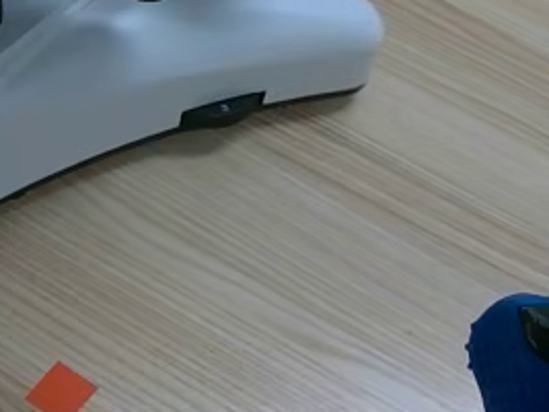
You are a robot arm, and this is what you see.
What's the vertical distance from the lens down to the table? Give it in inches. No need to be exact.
Around 11 inches
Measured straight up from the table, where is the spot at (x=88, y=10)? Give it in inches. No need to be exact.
Around 3 inches
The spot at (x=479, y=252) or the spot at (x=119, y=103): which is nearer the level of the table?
The spot at (x=479, y=252)
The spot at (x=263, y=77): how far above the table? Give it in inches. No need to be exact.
Around 1 inch
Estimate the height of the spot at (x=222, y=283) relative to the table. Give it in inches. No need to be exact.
Around 0 inches
